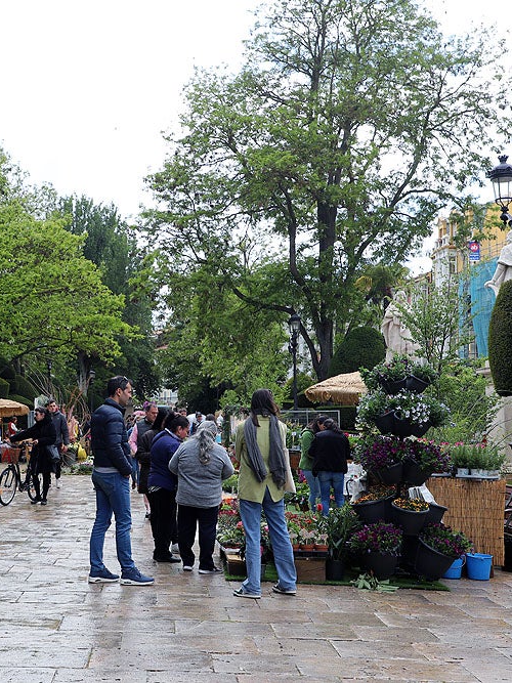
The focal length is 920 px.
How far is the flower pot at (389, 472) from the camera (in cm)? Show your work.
Edge pixels: (370, 473), (403, 473)
True span ≈ 33.1 cm
Span in the image = 403 - 370 = 33 px
Depth = focal length · true span / span in the image = 920 · 33.1 / 33 = 922.8 cm
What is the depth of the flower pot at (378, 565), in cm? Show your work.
Edge pixels: (363, 559), (398, 559)
True span ≈ 33.9 cm
Span in the image = 398 - 363 = 35 px
Depth = focal length · true span / span in the image = 920 · 33.9 / 35 = 891.1 cm
